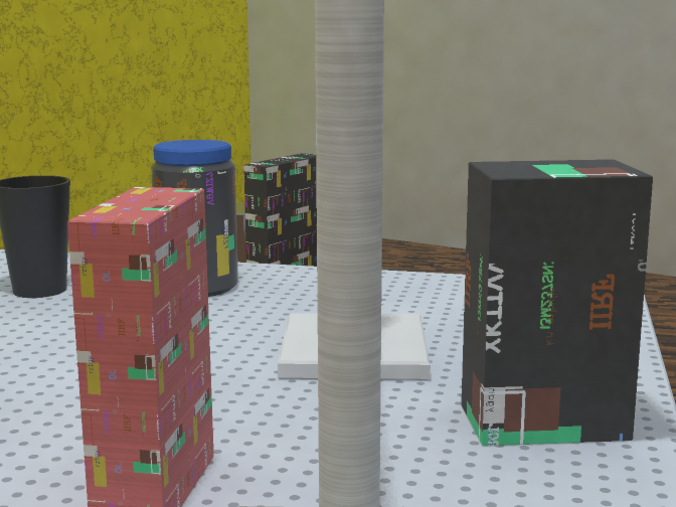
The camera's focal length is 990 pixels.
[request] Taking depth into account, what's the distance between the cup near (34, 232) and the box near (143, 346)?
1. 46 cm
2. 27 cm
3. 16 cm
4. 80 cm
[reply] 1.
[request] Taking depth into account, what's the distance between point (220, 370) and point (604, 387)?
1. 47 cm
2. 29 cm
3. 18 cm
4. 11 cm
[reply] 2.
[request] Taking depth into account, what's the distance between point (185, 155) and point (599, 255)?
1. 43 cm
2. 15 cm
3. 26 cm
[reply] 1.
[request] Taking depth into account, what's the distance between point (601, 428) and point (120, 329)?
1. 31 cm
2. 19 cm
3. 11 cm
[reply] 1.
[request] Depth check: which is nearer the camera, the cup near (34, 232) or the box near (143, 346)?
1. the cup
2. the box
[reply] 2.
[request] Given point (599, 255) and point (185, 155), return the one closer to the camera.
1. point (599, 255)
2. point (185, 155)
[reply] 1.
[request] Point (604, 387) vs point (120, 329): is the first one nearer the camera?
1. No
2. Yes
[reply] 1.
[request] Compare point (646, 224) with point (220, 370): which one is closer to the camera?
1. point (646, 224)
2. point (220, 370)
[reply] 1.
